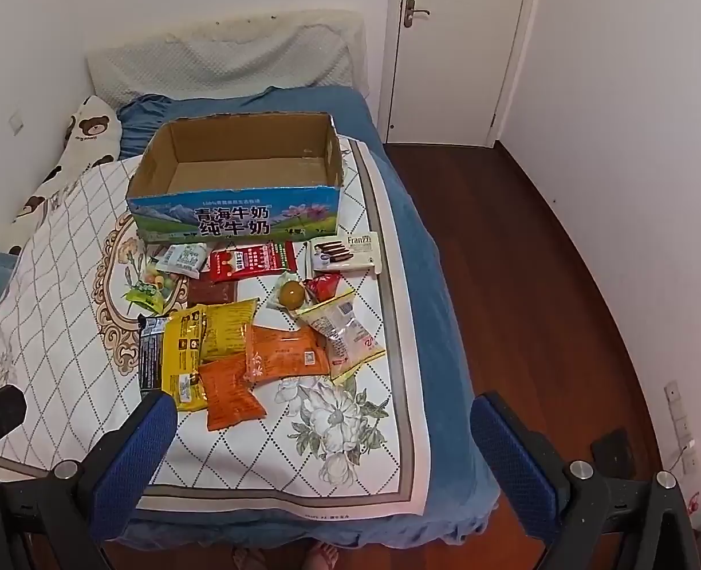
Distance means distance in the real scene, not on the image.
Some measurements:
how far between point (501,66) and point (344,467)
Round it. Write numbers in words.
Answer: two hundred twenty-seven centimetres
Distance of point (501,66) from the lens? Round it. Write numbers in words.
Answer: one hundred seventy-four centimetres
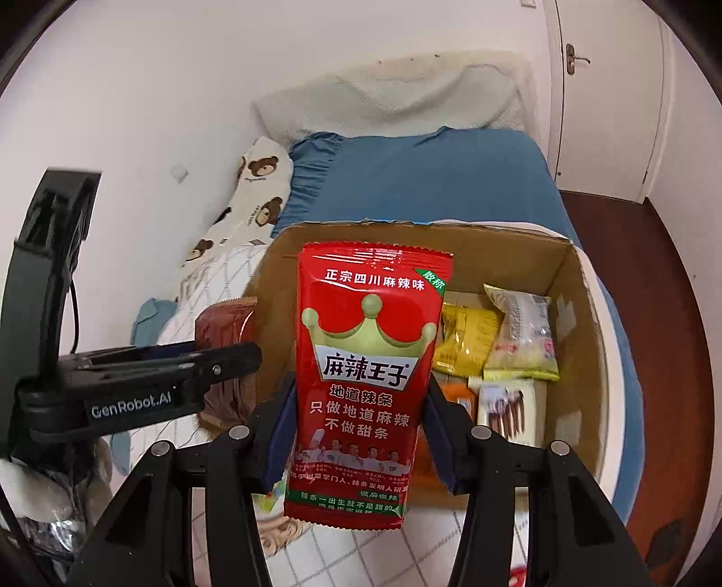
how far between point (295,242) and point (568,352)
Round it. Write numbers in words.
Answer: thirty-one centimetres
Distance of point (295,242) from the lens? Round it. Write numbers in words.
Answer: thirty-one centimetres
